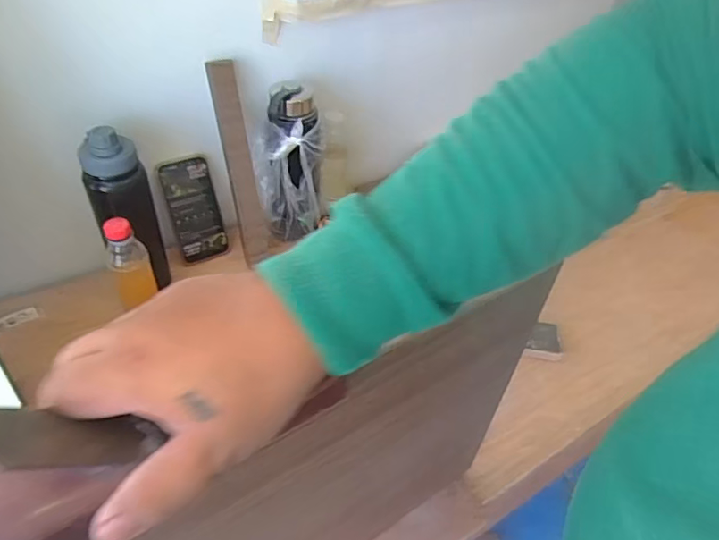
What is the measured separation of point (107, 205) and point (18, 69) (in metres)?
0.29

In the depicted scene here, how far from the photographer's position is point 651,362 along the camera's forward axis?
78.8cm

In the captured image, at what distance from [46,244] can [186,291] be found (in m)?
0.78

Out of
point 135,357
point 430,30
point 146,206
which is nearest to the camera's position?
point 135,357

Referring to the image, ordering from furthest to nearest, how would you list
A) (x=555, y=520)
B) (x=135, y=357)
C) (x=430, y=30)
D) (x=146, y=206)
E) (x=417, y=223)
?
(x=555, y=520), (x=430, y=30), (x=146, y=206), (x=417, y=223), (x=135, y=357)

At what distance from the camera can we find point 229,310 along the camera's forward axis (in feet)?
0.79

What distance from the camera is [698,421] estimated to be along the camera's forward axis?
240 mm

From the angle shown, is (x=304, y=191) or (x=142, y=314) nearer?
(x=142, y=314)

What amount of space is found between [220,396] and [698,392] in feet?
0.72

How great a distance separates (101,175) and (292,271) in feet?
1.73

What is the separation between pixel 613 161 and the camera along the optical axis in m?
0.26

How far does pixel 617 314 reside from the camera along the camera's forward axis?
0.85 m

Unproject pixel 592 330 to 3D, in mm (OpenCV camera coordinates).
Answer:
(361, 93, 817)

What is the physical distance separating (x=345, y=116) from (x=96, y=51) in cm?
39.6

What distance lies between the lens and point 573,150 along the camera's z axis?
24.9cm

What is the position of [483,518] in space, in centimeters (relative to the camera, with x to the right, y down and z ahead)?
(14.4, 28.8, 61.3)

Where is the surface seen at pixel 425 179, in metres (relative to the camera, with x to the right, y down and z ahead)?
(0.032, -0.044, 0.255)

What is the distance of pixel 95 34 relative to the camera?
78.1cm

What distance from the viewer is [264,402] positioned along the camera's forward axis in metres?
0.23

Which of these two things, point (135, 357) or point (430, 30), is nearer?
point (135, 357)

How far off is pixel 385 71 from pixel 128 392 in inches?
32.92

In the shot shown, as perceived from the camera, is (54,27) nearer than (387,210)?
No

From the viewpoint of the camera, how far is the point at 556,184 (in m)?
0.25
